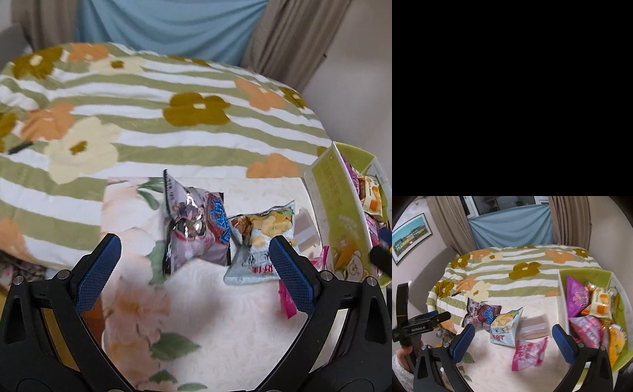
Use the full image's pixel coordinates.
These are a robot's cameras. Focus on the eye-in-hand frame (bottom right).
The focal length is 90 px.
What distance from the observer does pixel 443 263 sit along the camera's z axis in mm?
1020

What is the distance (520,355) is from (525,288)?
0.466 meters

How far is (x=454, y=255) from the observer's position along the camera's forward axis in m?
1.229

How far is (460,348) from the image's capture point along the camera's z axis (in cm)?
6.9

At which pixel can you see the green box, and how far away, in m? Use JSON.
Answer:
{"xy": [563, 292], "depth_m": 0.200}

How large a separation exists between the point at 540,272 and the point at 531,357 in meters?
0.610

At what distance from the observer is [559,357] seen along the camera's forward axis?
7.69 inches

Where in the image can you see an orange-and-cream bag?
(601, 304)

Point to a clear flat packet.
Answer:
[534,328]

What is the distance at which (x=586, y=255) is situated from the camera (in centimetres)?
68.8

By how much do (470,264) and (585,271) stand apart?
1.147m

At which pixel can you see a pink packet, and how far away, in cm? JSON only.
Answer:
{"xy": [529, 354], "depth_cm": 21.3}

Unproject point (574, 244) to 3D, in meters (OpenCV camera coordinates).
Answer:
(0.900, -0.783, 0.968)

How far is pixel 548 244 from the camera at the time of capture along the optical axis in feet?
3.292

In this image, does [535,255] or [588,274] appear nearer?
[588,274]

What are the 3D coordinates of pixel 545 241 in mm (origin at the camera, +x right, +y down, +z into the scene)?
(502, -858, 1157)

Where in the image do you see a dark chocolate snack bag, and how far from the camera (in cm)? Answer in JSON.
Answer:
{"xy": [482, 313], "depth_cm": 28.8}

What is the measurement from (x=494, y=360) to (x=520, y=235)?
57.38 inches

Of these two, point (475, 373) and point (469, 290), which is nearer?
point (475, 373)

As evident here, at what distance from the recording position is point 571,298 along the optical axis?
230 millimetres

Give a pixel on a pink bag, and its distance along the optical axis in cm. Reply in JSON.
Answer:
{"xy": [587, 330], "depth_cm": 14.6}

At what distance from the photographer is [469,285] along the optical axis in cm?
85.3

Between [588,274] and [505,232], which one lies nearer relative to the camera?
[588,274]
